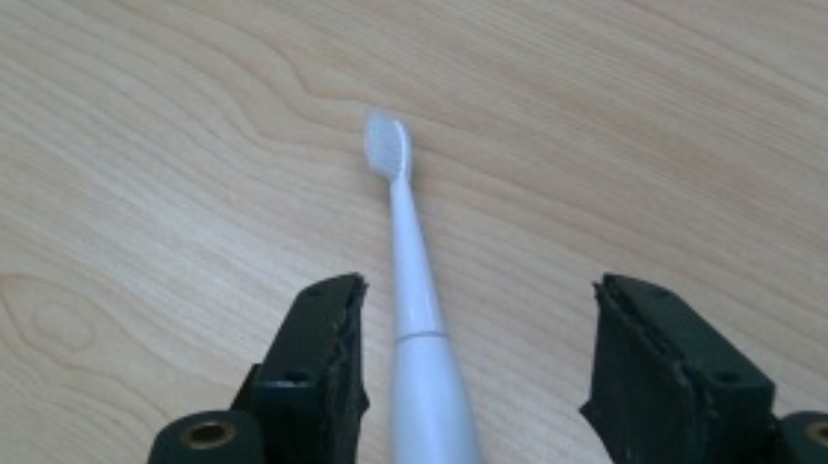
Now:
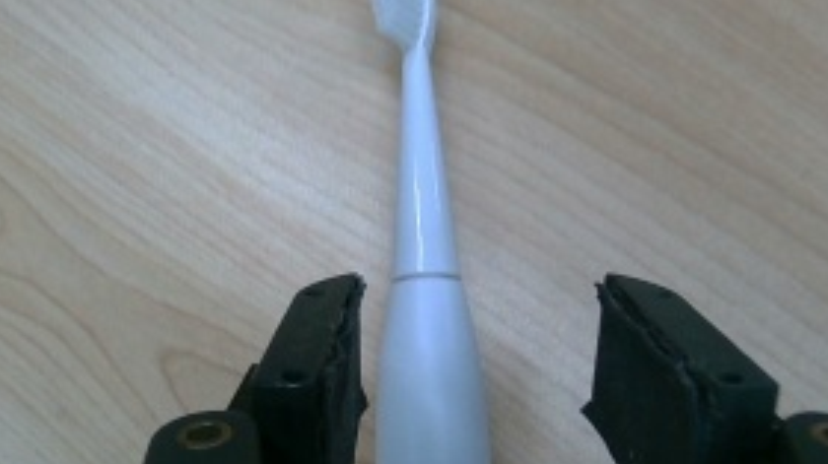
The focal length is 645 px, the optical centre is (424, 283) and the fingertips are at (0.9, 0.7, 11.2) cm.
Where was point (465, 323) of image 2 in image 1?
[455, 369]
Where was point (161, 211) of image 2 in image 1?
[215, 315]
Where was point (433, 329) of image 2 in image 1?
[429, 375]
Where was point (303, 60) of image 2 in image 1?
[316, 196]
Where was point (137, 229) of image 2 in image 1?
[197, 330]
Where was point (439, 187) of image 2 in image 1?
[424, 271]
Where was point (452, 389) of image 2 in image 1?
[446, 414]
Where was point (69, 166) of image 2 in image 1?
[144, 289]
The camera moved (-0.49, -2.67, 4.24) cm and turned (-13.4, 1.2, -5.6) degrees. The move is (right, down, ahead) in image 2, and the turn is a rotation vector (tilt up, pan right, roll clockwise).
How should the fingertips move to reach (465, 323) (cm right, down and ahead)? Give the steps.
In image 1: (455, 369)
Lens distortion: small
Without the rotation = (455, 369) rotated by (13.4, -1.2, 5.6) degrees = (440, 220)
Disparity in y = 220 - 323 = -103 px
Pixels from centre = 220 - 283 = -63 px
Depth = (focal length × move down - pixels from centre × move ahead) / disparity = (645 × (-2.67) - (-63) × 4.24) / (-103) = (-1722.15 - (-267.12)) / (-103) = -1455.03 / (-103) = 14.1 cm
Right of the camera = (x - centre x) × depth / focal length = (465 - 424) × 14.1 / 645 = 0.9 cm
Down from the camera = (y - centre y) × depth / focal length = (323 - 283) × 14.1 / 645 = 0.9 cm
From the fingertips = (right, down, depth) - fingertips = (0.9, 0.9, 14.1) - (0.9, 0.7, 11.2) = (0.0, 0.2, 2.9) cm
Between the fingers? no
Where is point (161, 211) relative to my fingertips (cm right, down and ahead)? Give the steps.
In image 1: (215, 315)
Lens distortion: small
Without the rotation = (215, 315) rotated by (13.4, -1.2, 5.6) degrees = (201, 141)
Disparity in y = 141 - 211 = -70 px
Pixels from centre = 141 - 283 = -142 px
Depth = (focal length × move down - pixels from centre × move ahead) / disparity = (645 × (-2.67) - (-142) × 4.24) / (-70) = (-1722.15 - (-602.08)) / (-70) = -1120.07 / (-70) = 16.0 cm
Right of the camera = (x - centre x) × depth / focal length = (161 - 424) × 16.0 / 645 = -6.5 cm
Down from the camera = (y - centre y) × depth / focal length = (211 - 283) × 16.0 / 645 = -1.8 cm
From the fingertips = (right, down, depth) - fingertips = (-6.5, -1.8, 16.0) - (0.9, 0.7, 11.2) = (-7.4, -2.5, 4.8) cm
Between the fingers? no
